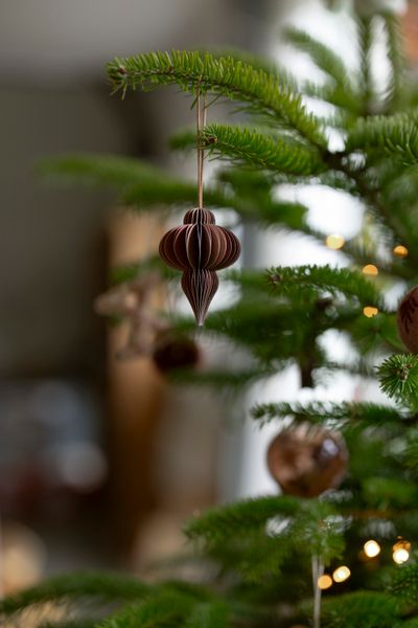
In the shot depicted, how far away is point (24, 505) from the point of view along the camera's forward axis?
2.98 meters

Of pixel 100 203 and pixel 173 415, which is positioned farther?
pixel 100 203

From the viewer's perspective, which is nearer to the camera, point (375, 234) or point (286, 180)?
point (286, 180)

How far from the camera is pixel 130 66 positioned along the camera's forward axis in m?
0.35

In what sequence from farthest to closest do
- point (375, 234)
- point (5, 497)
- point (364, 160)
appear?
point (5, 497), point (375, 234), point (364, 160)

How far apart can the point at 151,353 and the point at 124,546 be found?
2348 millimetres

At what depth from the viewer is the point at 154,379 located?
2664mm

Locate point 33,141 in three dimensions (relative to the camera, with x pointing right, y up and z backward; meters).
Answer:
(-0.74, 0.73, -3.22)

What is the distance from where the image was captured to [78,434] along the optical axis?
3150 millimetres

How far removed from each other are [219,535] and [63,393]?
111 inches

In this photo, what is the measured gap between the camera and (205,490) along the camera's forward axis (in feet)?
8.10

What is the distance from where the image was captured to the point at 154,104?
3094 mm

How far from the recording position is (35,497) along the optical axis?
9.81 feet

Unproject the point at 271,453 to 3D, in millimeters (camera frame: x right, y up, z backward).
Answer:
(43, -96, -522)

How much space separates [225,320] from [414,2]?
23.2 inches

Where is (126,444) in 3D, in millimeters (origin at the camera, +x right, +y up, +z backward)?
(-306, -486, -2830)

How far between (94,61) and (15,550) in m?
1.97

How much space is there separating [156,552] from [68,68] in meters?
1.96

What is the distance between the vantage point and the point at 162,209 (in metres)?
0.62

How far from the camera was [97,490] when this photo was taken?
3172 millimetres

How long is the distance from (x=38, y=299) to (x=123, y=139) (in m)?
0.80

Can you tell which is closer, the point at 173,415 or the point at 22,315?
the point at 173,415

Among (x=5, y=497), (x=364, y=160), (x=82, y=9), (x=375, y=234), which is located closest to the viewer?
(x=364, y=160)
